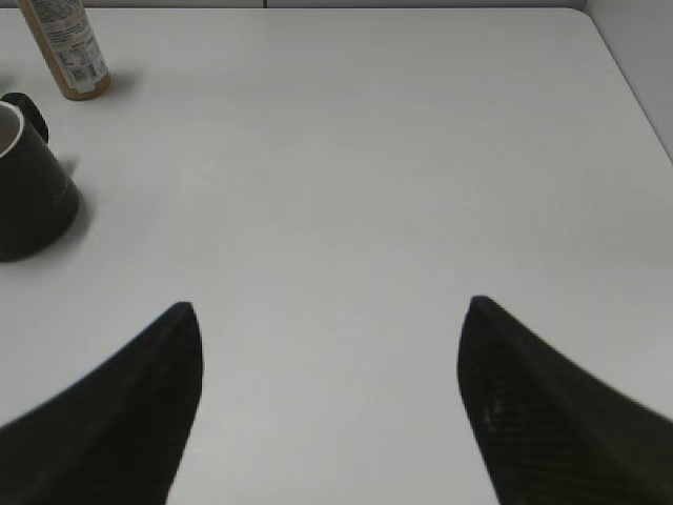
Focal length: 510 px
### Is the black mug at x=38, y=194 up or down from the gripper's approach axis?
down

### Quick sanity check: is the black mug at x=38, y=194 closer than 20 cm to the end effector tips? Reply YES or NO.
NO

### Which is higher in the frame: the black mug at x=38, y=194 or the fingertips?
the black mug at x=38, y=194

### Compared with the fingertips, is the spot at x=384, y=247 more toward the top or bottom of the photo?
top

